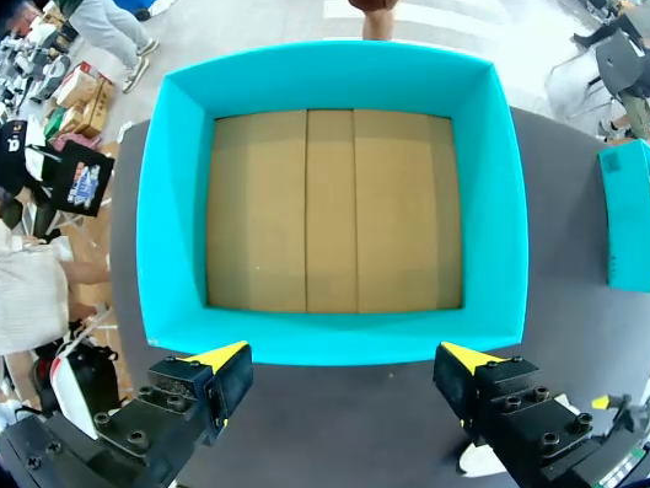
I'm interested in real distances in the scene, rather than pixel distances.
Length of the straight line joining the spot at (462, 198) and the spot at (540, 293)?

21.8cm

How far back from the lens is the spot at (462, 198)?

31.3cm

Work out whether the spot at (540, 293) or the spot at (203, 337) is the more distant one.

The spot at (540, 293)

how far away is the spot at (235, 210) from the camera in this shot

34.0cm

Find the distance between the spot at (246, 371) and the camera.

10.1cm

camera to the spot at (528, 235) distance pls

31.6cm

Between the spot at (528, 235) and the spot at (203, 337), how far is it?

46.4cm

